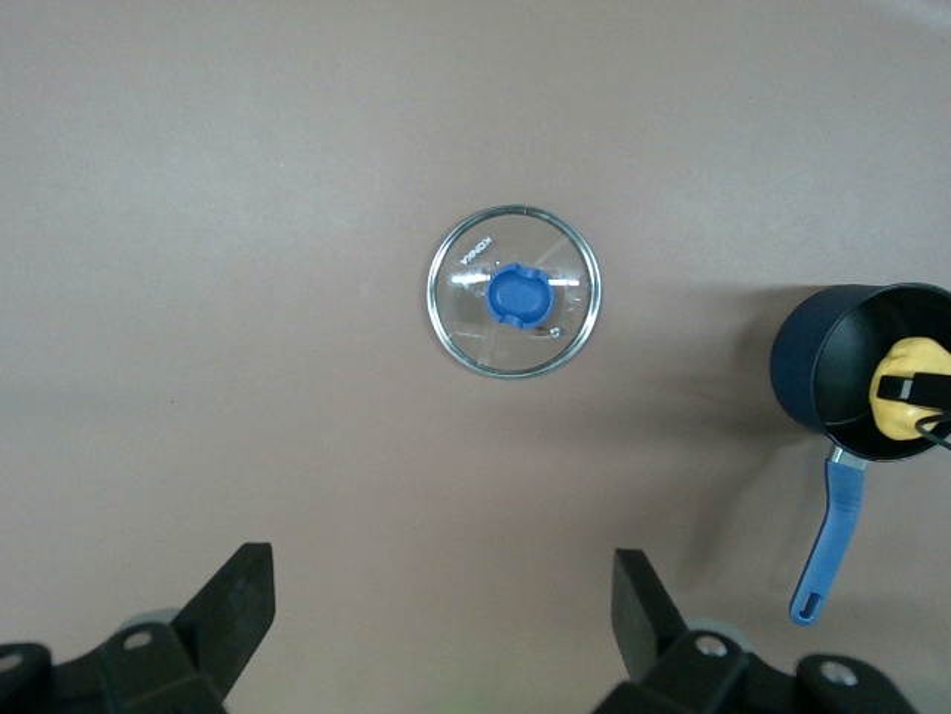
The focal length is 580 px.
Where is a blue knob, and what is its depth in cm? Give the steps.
Position in the image: (519, 295)
Endpoints: (487, 286), (551, 306)
Apparent span = √((551 - 487)² + (306 - 286)²) = 67 px
True span ≈ 6.1 cm
Distance from the camera = focal length · true span / apparent span = 580 · 6.1 / 67 = 52.8 cm
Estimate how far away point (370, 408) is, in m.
0.591
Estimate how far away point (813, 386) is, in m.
0.530
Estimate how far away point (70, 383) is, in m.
0.568
